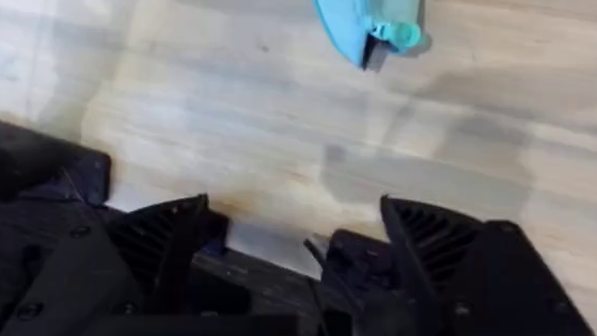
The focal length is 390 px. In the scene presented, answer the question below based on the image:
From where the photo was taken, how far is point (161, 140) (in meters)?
0.467

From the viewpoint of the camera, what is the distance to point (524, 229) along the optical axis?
374 mm

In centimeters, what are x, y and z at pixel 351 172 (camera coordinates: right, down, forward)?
(5.6, 0.5, 40.9)

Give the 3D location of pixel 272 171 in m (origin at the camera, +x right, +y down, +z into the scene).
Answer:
(-0.029, 0.004, 0.434)

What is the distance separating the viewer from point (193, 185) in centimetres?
46.7

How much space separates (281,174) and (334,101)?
3.89 inches

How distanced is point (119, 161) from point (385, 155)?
328 millimetres

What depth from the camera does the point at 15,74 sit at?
510mm

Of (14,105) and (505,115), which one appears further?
(14,105)

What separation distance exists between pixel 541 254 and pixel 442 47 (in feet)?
0.713

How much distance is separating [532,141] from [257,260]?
0.312m

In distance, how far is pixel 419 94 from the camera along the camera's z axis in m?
0.376

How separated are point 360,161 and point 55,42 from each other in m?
0.404

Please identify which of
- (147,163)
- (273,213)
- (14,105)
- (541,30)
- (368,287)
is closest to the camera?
(541,30)

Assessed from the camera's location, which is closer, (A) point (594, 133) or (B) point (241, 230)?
(A) point (594, 133)

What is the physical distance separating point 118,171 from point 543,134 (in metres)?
0.471

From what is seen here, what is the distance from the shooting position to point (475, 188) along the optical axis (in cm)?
37.9

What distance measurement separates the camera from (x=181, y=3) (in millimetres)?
424

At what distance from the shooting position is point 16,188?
0.440m

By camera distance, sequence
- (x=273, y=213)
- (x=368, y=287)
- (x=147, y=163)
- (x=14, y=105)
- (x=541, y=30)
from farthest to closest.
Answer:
(x=14, y=105) → (x=147, y=163) → (x=273, y=213) → (x=368, y=287) → (x=541, y=30)

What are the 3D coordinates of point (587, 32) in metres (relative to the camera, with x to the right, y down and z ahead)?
(0.240, -0.113, 0.329)

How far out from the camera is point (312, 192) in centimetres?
42.6

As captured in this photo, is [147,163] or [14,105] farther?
[14,105]
